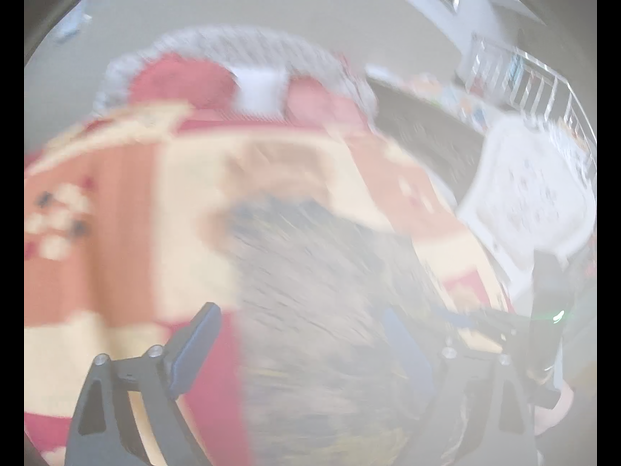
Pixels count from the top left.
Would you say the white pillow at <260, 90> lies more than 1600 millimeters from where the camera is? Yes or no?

No.

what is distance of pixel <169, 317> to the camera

Roughly 142 millimeters.

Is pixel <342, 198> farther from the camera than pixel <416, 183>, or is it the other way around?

Pixel <416, 183>.

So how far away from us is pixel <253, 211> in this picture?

Roughly 236 millimeters.

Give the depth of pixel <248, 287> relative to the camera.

Roughly 179 millimeters.

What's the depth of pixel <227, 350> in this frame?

Roughly 142 millimeters.

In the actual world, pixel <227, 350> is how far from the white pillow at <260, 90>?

Roughly 833 millimeters.

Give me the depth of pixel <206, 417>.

Roughly 103 millimeters.

